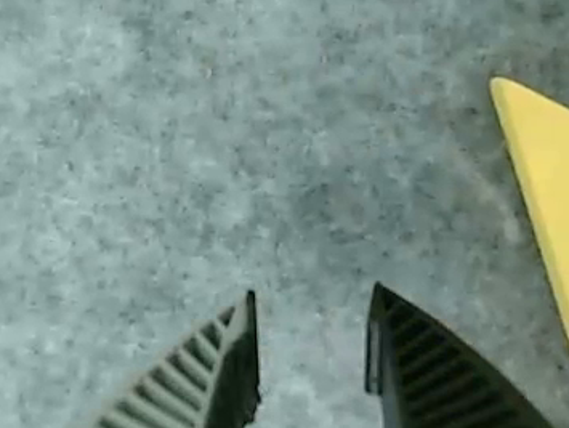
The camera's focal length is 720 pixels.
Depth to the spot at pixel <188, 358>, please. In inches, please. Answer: Estimated at 4.3 in.
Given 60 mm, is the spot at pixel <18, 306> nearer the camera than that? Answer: No.
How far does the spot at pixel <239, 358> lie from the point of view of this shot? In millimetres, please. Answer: Approximately 113 mm.
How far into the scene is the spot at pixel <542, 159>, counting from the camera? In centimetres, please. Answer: Looks like 13.6 cm.
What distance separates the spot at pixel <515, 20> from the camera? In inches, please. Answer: The depth is 5.4 in.
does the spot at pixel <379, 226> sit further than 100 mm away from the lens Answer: Yes.
